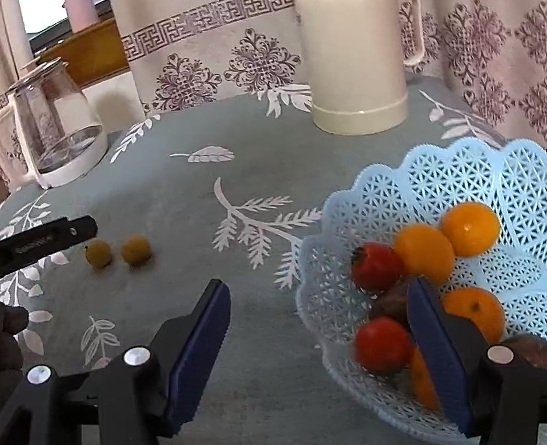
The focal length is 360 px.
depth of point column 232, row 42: 59.4 cm
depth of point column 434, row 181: 24.2 cm
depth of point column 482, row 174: 23.1 cm
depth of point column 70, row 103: 50.4 cm
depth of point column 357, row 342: 15.6 cm
